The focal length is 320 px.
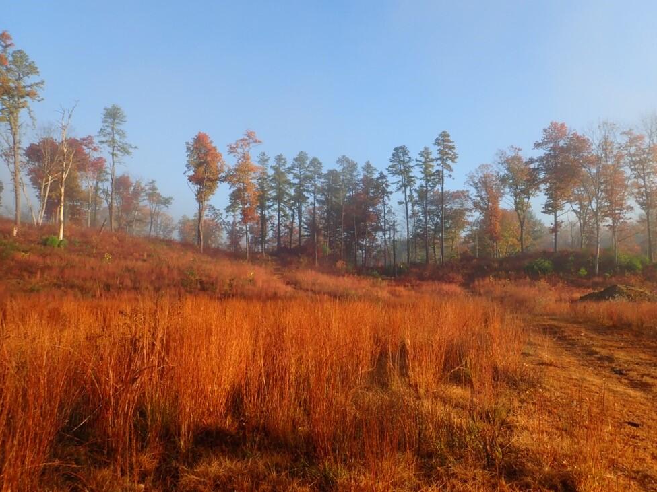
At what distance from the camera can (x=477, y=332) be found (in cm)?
613

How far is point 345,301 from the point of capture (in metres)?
9.67

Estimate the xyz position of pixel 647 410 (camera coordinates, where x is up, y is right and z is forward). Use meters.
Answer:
(-1.96, 3.78, 3.78)

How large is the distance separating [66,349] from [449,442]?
3793 millimetres

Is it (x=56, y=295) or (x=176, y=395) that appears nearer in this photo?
(x=176, y=395)

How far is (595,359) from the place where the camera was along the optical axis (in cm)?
601

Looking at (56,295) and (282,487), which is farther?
(56,295)

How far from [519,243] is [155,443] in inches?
1899

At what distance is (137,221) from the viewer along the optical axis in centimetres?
5266

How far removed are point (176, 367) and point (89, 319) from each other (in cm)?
309

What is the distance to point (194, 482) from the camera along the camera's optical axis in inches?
92.9

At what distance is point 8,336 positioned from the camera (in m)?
3.14

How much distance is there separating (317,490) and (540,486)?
5.61 ft

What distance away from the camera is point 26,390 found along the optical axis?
8.34ft

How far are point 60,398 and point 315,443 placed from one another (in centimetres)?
228

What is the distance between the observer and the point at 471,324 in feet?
22.1

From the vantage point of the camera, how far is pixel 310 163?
1696 inches

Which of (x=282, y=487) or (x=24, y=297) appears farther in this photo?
(x=24, y=297)

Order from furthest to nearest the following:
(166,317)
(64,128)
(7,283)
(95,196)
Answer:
(95,196), (64,128), (7,283), (166,317)

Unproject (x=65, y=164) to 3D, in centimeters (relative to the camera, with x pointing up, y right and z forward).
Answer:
(532, -1717, 2076)

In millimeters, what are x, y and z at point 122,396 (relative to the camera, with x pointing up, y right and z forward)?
(-1328, -1815, 2805)

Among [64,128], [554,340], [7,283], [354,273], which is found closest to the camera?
[554,340]

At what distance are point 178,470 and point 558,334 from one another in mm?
9008
